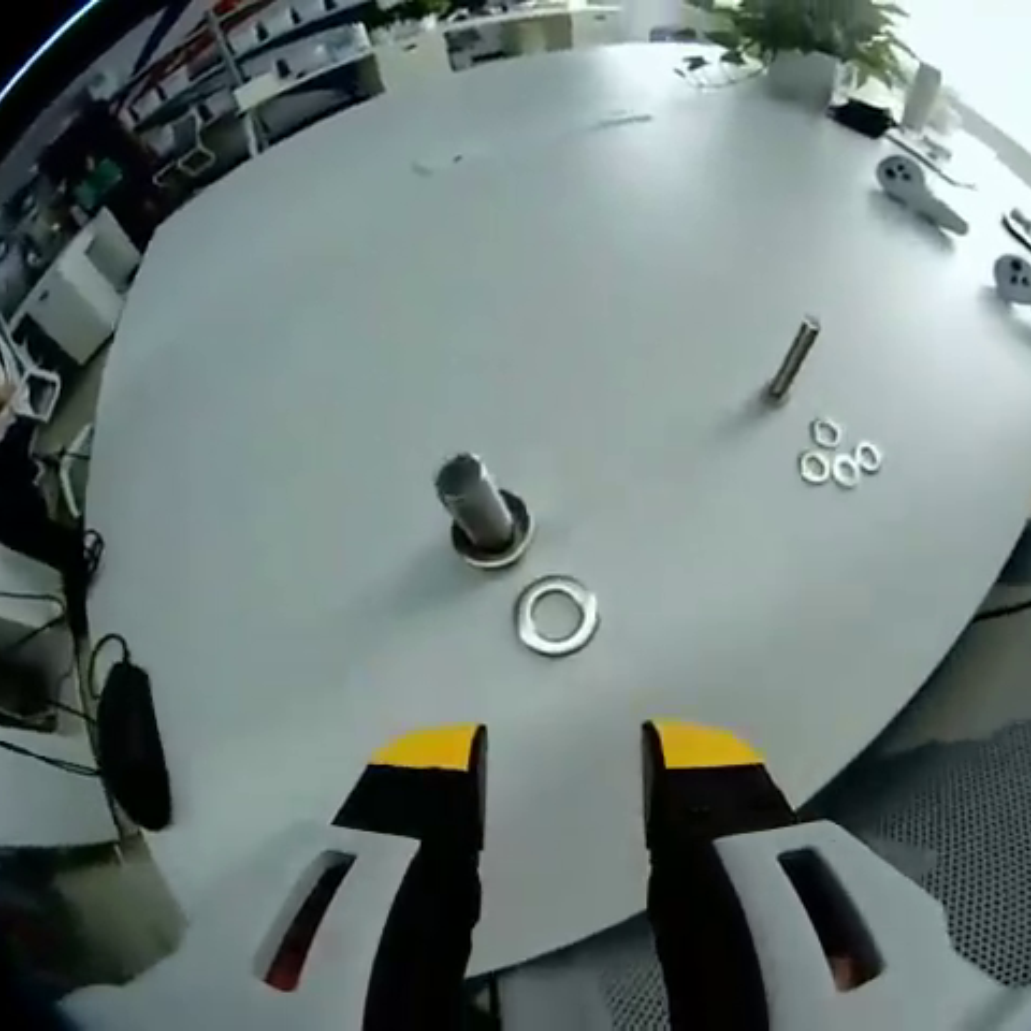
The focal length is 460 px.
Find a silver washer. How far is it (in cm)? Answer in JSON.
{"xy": [553, 585], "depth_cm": 20.2}
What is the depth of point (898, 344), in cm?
24.1
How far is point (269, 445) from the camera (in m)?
0.244
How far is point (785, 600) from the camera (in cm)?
19.2
